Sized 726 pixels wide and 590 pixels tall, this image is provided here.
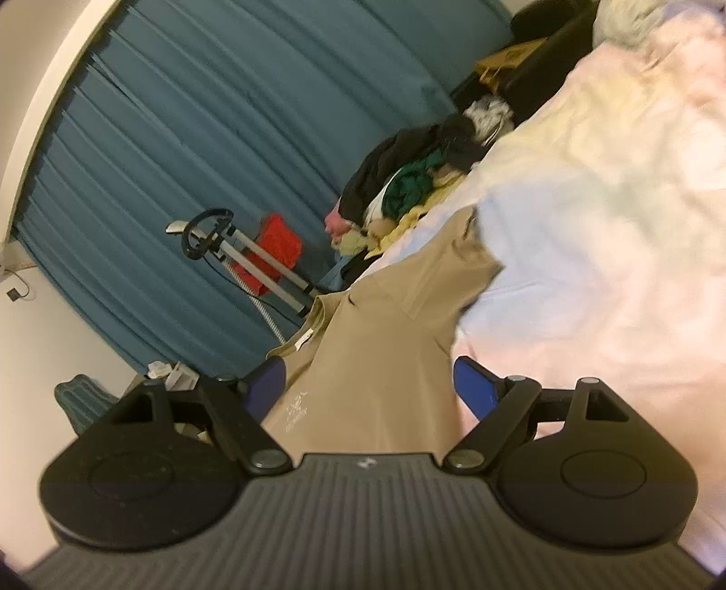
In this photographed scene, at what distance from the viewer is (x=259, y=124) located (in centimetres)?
140.2

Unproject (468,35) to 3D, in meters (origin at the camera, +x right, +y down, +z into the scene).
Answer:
(0.481, -1.231, 1.258)

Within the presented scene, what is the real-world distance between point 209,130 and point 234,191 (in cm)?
34.8

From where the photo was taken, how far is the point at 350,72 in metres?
1.32

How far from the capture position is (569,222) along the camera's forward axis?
290mm

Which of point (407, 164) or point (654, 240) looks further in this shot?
point (407, 164)

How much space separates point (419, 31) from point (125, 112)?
159.2cm

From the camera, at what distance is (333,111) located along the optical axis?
55.23 inches

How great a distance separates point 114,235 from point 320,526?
2166mm

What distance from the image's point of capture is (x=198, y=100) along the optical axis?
1.32m

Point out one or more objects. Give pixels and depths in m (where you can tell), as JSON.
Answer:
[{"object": "tan garment", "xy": [372, 363]}, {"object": "garment steamer stand", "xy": [258, 268], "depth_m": 1.263}, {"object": "pale sheet", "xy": [613, 227], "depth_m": 0.240}, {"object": "blue curtain", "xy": [204, 136], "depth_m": 1.403}]

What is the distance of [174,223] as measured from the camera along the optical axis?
109.6cm

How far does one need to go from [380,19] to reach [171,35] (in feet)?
3.53

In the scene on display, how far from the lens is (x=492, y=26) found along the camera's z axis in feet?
4.04

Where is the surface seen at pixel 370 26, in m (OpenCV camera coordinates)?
(0.004, -1.184, 1.198)

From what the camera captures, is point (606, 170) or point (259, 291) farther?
point (259, 291)

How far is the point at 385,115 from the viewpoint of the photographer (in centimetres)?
142.6

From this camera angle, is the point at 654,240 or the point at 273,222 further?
the point at 273,222
